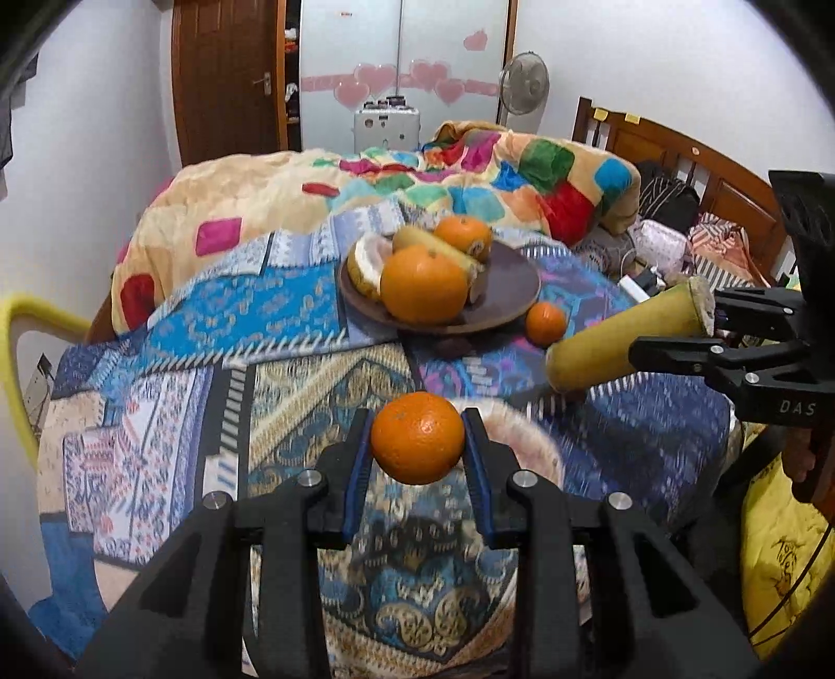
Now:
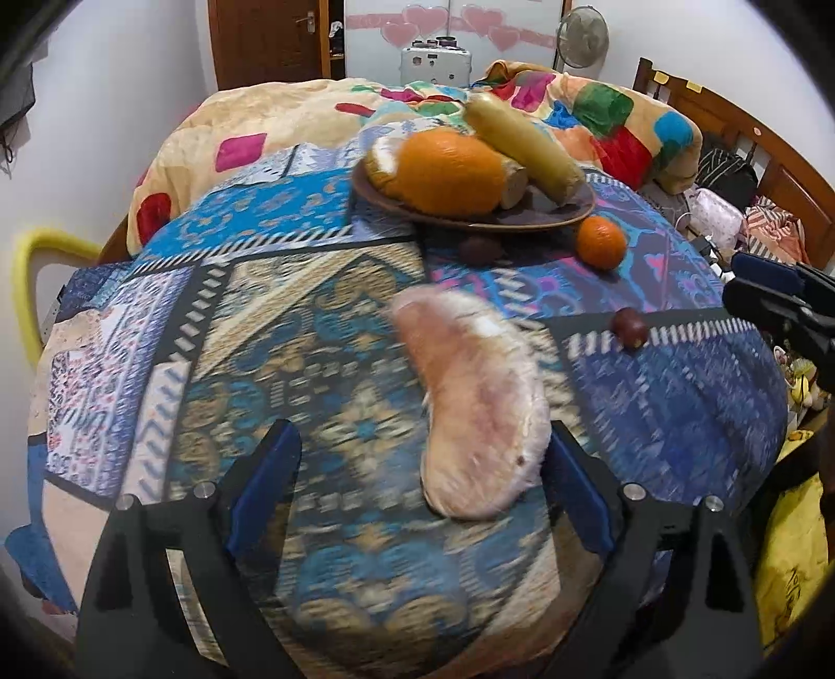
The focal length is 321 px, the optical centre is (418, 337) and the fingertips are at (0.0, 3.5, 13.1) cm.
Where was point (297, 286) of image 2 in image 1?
[315, 388]
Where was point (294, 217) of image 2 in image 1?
[295, 321]
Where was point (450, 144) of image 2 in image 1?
[426, 269]
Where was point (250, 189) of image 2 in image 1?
[242, 286]
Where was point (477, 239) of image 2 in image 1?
[449, 338]
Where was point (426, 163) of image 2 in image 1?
[407, 286]
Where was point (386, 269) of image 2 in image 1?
[382, 369]
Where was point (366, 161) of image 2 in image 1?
[349, 266]
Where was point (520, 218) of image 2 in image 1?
[481, 311]
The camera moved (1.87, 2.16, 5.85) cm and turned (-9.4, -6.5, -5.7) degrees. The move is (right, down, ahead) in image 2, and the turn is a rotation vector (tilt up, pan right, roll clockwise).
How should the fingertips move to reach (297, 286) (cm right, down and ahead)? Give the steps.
In image 1: (315, 388)
Lens distortion: small
Without the rotation = (315, 388) rotated by (9.4, 6.5, 5.7) degrees = (353, 326)
Parallax in x = 353 - 297 = 56 px
Pixels from centre = 353 - 418 = -65 px
Depth = (focal length * move right - pixels from centre * move ahead) / parallax = (321 * 1.87 - (-65) * 5.85) / 56 = (600.27 - (-380.25)) / 56 = 980.52 / 56 = 17.5 cm
Right of the camera: about -7.0 cm
Down from the camera: about -2.9 cm
From the fingertips = (right, down, depth) - fingertips = (-7.0, -2.9, 17.5) - (0.0, 3.5, 13.1) = (-7.0, -6.4, 4.4) cm
Is that point where the fingertips would close? no
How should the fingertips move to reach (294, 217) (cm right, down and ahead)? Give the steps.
In image 1: (295, 321)
Lens distortion: too large to triangulate
Depth: about 21.5 cm
Right of the camera: about -9.3 cm
Down from the camera: about -8.9 cm
From the fingertips = (right, down, depth) - fingertips = (-9.3, -8.9, 21.5) - (0.0, 3.5, 13.1) = (-9.3, -12.4, 8.4) cm
Is that point where the fingertips would close? no
